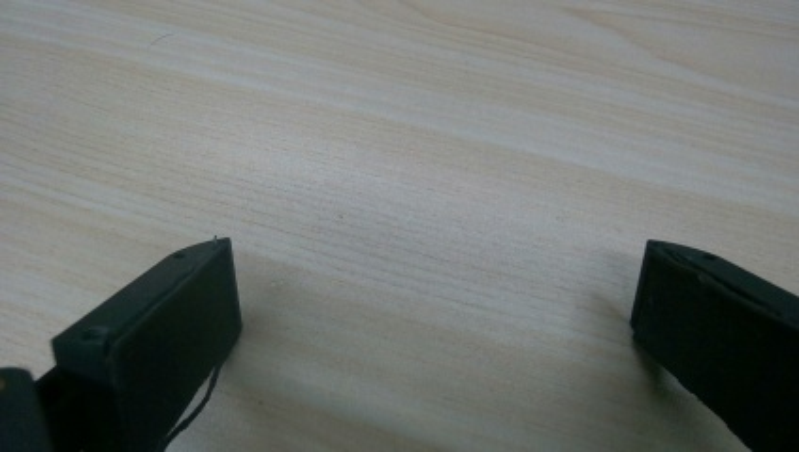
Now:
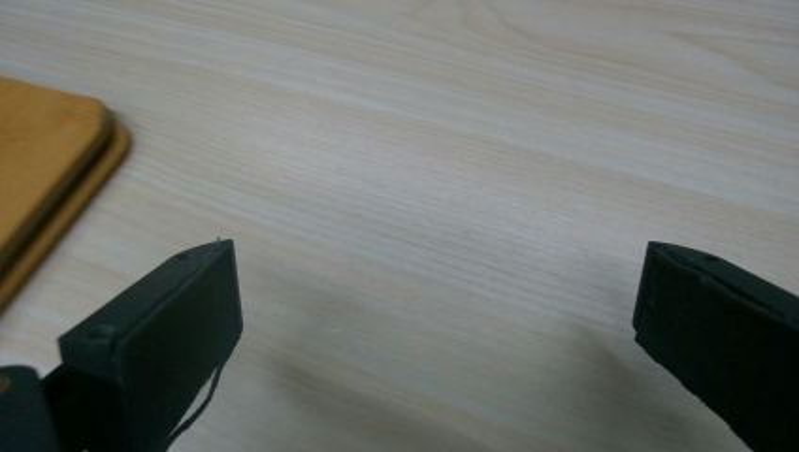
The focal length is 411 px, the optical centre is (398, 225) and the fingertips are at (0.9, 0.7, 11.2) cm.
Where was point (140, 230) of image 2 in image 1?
out of view
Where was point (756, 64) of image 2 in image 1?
[643, 40]
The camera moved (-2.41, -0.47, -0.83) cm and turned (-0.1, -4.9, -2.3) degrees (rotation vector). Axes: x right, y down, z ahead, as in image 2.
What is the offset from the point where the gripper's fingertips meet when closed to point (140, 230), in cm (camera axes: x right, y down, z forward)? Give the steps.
In image 1: out of view, so can't triangulate
Estimated depth ≈ 12.6 cm
Right of the camera = (x − centre x) × depth / focal length = (140 − 398) × 12.6 / 411 = -7.9 cm
Down from the camera = (y − centre y) × depth / focal length = (230 − 225) × 12.6 / 411 = 0.2 cm
Offset = (right, down, depth) − fingertips = (-7.9, 0.2, 12.6) − (0.9, 0.7, 11.2) = (-8.8, -0.5, 1.4) cm
Is that point where the fingertips would close? no
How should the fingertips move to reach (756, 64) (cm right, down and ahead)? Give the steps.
In image 1: (643, 40)
Lens distortion: small
With the camera's turn undone = (643, 40) rotated by (0.1, 4.9, 2.3) degrees = (701, 40)
Shift in x = 701 − 756 = -55 px
Pixels from centre = 701 − 398 = 303 px
Depth = (focal length × move right − pixels from centre × move ahead) / shift = (411 × (-2.41) − 303 × (-0.83)) / (-55) = (-990.51 − (-251.49)) / (-55) = -739.02 / (-55) = 13.4 cm
Right of the camera = (x − centre x) × depth / focal length = (756 − 398) × 13.4 / 411 = 11.7 cm
Down from the camera = (y − centre y) × depth / focal length = (64 − 225) × 13.4 / 411 = -5.2 cm
Offset = (right, down, depth) − fingertips = (11.7, -5.2, 13.4) − (0.9, 0.7, 11.2) = (10.8, -5.9, 2.2) cm
Is that point where the fingertips would close? no
